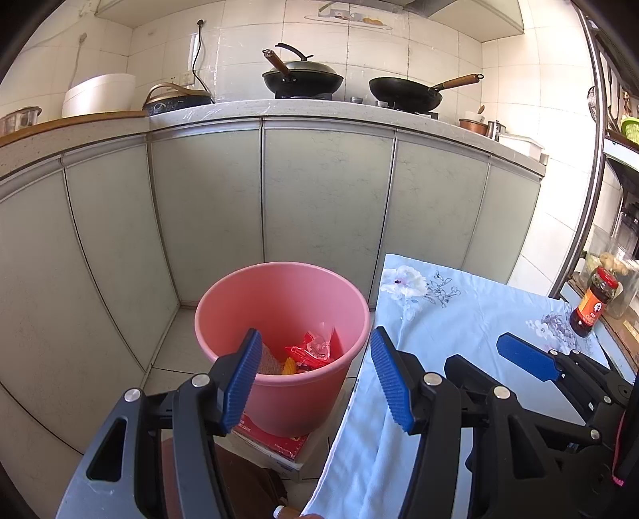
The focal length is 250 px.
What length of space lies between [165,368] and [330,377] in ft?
2.389

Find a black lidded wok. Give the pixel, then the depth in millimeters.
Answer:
[302,78], 670 millimeters

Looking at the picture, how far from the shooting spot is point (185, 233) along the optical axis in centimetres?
74.8

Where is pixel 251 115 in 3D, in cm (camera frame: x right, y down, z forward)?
(-18.4, -43.1, 56.6)

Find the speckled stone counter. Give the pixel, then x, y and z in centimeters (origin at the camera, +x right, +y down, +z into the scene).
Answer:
[240,110], at (-21.5, -44.5, 55.2)

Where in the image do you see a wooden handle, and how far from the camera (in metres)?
[461, 82], 0.541 metres

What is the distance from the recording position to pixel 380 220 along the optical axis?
78.4cm

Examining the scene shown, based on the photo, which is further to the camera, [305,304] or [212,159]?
[212,159]

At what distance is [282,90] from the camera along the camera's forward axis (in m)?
0.730

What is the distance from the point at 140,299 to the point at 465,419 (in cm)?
81.8

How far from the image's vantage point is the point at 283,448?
0.339 m

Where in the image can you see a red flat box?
[276, 441]

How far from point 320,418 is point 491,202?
0.935m

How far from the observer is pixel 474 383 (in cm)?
10.0

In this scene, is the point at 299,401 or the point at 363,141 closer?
the point at 299,401

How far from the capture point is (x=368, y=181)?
708 mm

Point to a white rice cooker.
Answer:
[100, 96]

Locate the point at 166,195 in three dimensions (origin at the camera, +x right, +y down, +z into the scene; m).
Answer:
(-0.495, -0.248, 0.668)

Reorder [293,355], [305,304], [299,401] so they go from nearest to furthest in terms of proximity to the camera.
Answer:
[299,401] < [293,355] < [305,304]

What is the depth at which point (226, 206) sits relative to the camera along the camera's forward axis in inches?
28.19

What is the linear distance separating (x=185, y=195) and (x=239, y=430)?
0.677m

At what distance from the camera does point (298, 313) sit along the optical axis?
1.393 ft
